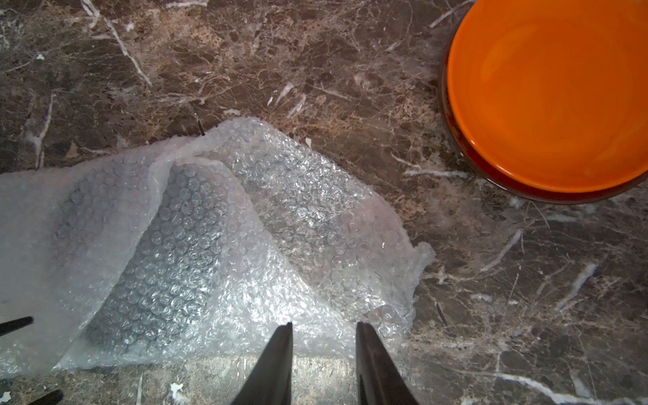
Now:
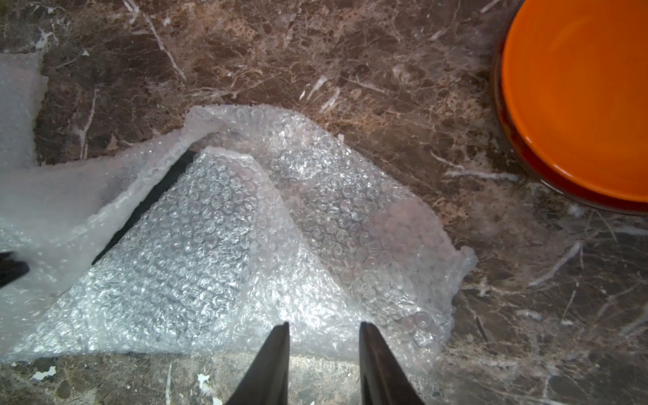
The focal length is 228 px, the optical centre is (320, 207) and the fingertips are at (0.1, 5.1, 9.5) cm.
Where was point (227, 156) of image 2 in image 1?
[197, 163]
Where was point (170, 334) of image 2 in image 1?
[140, 345]
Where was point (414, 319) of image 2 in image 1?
[379, 312]
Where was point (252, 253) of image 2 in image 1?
[223, 258]
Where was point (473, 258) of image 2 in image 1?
[430, 253]
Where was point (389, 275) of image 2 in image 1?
[355, 272]
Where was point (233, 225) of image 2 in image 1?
[203, 231]
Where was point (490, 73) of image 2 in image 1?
[439, 81]
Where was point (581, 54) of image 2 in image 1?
[512, 65]
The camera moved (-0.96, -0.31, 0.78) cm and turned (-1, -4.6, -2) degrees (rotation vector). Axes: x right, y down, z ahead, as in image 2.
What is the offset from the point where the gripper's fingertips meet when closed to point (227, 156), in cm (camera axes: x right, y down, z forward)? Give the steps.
Match in image 1: (197, 163)
Lens distortion: small
Without the rotation = (197, 163) rotated by (1, 4.6, 2) degrees = (221, 157)
Shift in x = 221 - 227 = -6 px, too small to triangulate
Depth: about 17.8 cm
Right of the camera: about -7.3 cm
Down from the camera: about -3.7 cm
From the fingertips = (right, down, depth) - fingertips = (-7.3, -3.7, 17.8) - (0.1, 5.1, 9.5) = (-7.4, -8.8, 8.3) cm
Between the fingers? no
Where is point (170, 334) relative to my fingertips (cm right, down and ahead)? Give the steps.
Match in image 1: (140, 345)
Lens distortion: small
Without the rotation = (140, 345) rotated by (1, 4.6, 2) degrees = (165, 326)
Shift in y = 326 - 334 = -8 px, too small to triangulate
Depth: about 16.9 cm
Right of the camera: about -11.1 cm
Down from the camera: about 8.8 cm
From the fingertips = (right, down, depth) - fingertips = (-11.1, 8.8, 16.9) - (0.1, 5.1, 9.5) = (-11.2, 3.7, 7.4) cm
Between the fingers? no
